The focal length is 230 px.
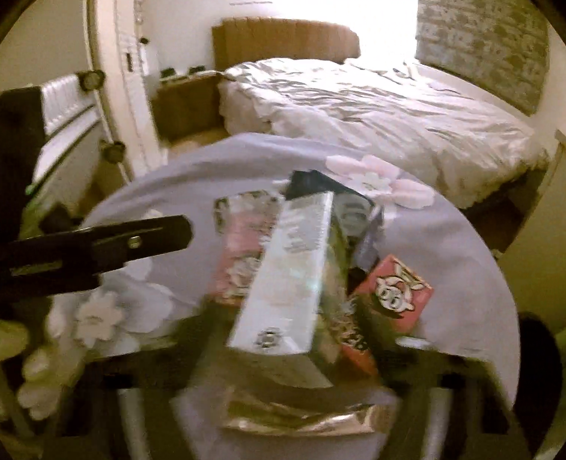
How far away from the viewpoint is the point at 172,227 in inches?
4.15

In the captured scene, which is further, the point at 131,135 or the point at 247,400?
the point at 131,135

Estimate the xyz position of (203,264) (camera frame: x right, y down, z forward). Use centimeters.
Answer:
(-7.5, 3.2, 20.8)

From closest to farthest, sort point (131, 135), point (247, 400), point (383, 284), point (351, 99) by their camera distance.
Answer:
point (247, 400) < point (383, 284) < point (131, 135) < point (351, 99)

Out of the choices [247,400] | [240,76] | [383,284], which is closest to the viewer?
[247,400]

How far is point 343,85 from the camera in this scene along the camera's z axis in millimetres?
1380

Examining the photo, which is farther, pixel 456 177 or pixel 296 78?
pixel 296 78

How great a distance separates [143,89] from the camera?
1.081 m

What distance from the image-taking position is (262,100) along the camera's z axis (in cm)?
98.1

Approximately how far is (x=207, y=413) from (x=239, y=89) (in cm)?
156.5

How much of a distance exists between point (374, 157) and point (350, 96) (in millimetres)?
1023

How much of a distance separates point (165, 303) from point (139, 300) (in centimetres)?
2.8

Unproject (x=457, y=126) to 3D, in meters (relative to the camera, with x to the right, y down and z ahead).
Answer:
(0.880, -0.542, 0.833)

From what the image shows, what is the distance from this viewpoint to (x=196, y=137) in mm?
1715

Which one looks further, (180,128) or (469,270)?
(180,128)

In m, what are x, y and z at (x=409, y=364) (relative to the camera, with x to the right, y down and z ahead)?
(0.047, 0.049, 0.065)

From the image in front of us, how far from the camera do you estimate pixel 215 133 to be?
1.727 m

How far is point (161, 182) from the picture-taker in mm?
293

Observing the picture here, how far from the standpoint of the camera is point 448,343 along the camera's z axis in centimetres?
13.7

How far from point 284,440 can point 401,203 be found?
26.7 cm

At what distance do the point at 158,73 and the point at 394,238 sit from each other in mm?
2325

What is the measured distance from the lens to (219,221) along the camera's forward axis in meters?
0.245

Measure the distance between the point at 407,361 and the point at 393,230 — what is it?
180 millimetres
